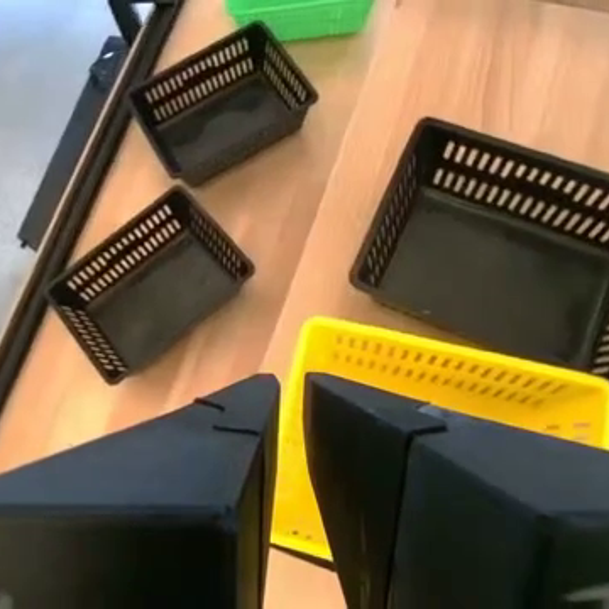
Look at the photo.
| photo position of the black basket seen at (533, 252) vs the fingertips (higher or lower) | higher |
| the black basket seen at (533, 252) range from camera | 34.1cm |
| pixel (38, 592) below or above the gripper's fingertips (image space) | below |
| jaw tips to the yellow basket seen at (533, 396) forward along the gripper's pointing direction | 16.0cm |
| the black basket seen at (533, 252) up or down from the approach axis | down |
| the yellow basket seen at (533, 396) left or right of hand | right |
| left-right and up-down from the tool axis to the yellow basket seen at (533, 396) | right by 14.5cm and down by 8.6cm |
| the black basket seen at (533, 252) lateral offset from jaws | right by 17.3cm |
